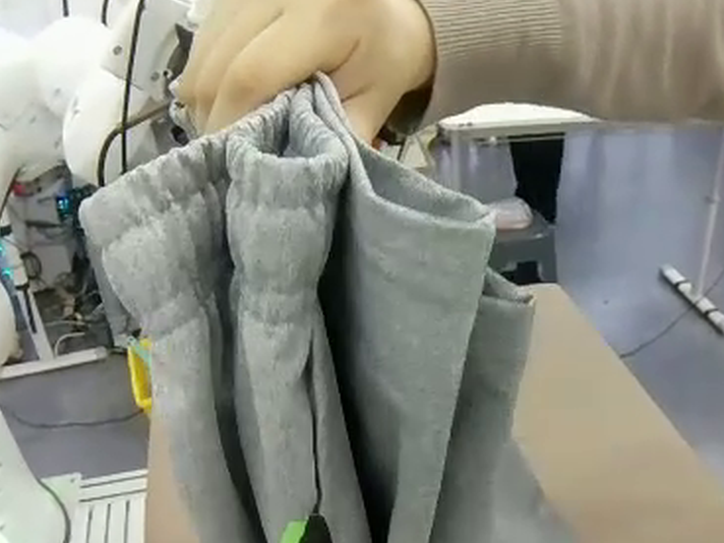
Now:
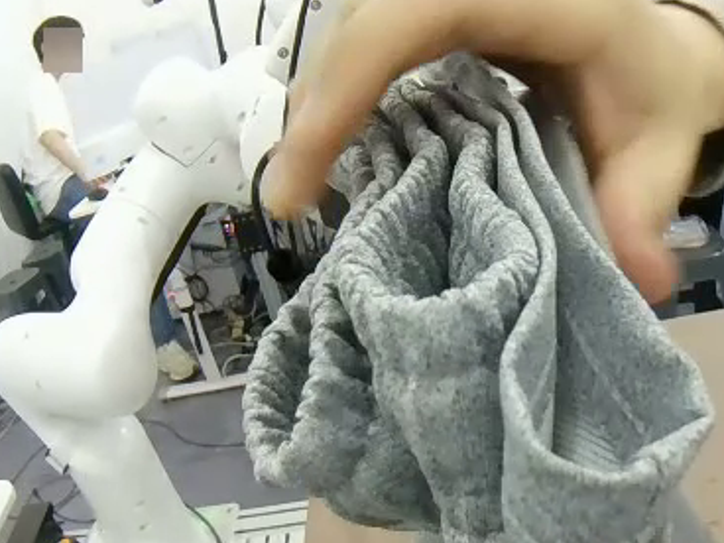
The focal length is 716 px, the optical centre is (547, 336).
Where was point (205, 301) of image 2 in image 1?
[38, 279]
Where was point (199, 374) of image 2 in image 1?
[32, 355]
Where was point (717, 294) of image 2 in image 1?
[538, 274]
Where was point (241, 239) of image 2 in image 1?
[74, 214]
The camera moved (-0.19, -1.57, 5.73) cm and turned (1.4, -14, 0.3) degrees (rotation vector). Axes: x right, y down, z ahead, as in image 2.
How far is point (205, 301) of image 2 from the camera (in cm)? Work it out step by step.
Same point in image 1: (38, 279)
Lens distortion: too large to triangulate
Estimated depth ~ 277.4 cm
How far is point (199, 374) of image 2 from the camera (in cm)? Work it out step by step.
Same point in image 1: (32, 355)
Lens distortion: too large to triangulate
Estimated depth ~ 263.2 cm
